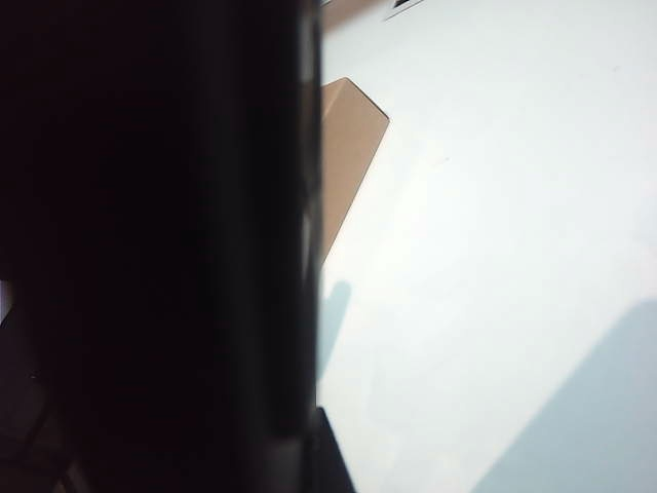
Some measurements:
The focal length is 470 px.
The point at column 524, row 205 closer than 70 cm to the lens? Yep.
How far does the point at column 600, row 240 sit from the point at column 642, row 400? Around 8.6 cm.
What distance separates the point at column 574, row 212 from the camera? Around 27.1 cm.
